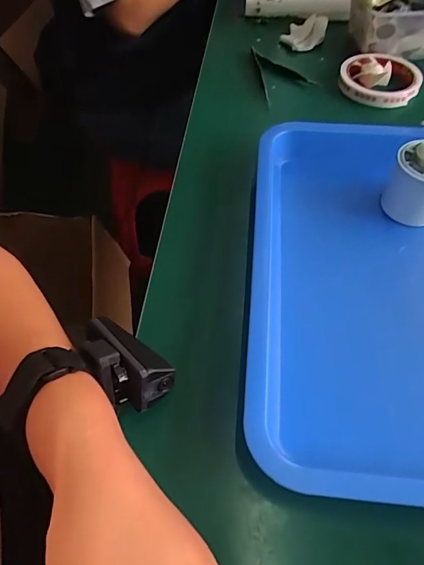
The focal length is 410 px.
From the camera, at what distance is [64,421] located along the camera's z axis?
211mm

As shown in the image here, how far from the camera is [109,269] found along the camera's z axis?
0.886 meters

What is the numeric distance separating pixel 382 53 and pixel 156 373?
495 millimetres

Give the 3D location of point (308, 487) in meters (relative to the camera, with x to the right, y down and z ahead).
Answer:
(0.052, 0.111, 0.225)

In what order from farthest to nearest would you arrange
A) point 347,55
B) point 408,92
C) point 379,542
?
point 347,55 → point 408,92 → point 379,542

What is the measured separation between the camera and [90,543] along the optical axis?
0.571 feet

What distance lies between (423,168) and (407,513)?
0.821 ft

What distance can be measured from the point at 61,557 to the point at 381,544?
17.4 centimetres

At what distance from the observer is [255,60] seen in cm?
53.1

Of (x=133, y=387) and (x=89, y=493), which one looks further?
(x=133, y=387)

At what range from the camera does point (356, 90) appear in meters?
0.469

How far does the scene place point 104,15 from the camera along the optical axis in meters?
0.638

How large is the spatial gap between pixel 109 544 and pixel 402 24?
58.3 centimetres

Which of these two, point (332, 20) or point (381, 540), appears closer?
point (381, 540)

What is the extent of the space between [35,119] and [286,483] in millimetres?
1095

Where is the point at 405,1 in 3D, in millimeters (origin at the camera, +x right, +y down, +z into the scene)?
(219, -320, 470)

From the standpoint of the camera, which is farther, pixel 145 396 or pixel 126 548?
pixel 145 396

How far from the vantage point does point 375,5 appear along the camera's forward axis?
47.2 centimetres

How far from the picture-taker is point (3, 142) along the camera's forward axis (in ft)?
3.896

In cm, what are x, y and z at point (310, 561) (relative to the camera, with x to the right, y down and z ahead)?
(5.5, 15.4, 22.9)

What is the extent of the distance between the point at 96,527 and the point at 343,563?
0.468 feet

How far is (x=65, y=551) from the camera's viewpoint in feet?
0.575

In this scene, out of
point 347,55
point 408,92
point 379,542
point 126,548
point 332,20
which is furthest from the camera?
point 332,20
